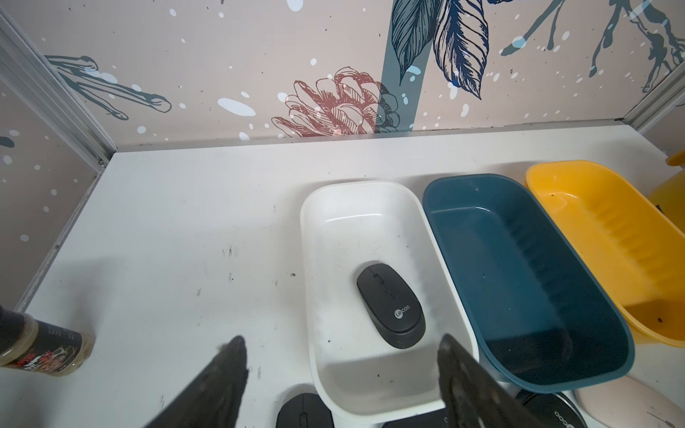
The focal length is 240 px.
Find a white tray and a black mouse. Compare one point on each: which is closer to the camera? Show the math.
White tray: at (362, 220), depth ≈ 37.9 cm
Black mouse: at (391, 302), depth ≈ 28.3 cm
Comparison: 28.3 < 37.9
Closer: black mouse
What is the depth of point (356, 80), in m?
0.457
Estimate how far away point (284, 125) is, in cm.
50.2
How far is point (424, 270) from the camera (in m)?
0.314
